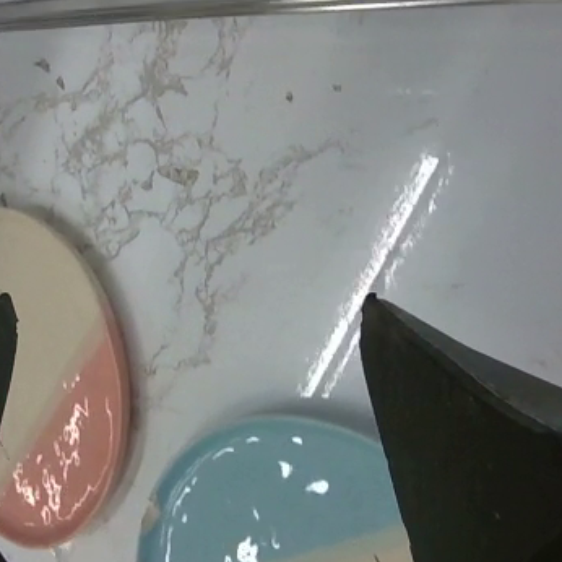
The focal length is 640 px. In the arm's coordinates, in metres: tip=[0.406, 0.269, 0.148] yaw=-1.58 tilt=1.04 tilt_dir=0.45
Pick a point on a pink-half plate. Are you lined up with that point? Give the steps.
Pink-half plate: pixel (60, 387)
Spot straight below the gripper: (391, 279)
Offset right in the image ≈ -0.197 m
Offset up in the image ≈ -0.070 m
Image right, in the arm's axes = (cos(yaw), sin(yaw)) = (cos(-1.58), sin(-1.58)) = (-0.009, -1.000)
Image up, in the arm's axes = (-sin(yaw), cos(yaw)) = (1.000, -0.009)
Move = offset right × image right + offset up × image up = -0.197 × (-0.009, -1.000) + (-0.070) × (1.000, -0.009) = (-0.068, 0.198) m
New position = tip + move = (0.406, 0.269) + (-0.068, 0.198) = (0.338, 0.467) m
Distance to move = √((-0.068)² + 0.198²) = 0.209 m
Lined up (within 0.02 m)? 0.209 ≥ 0.02, so no
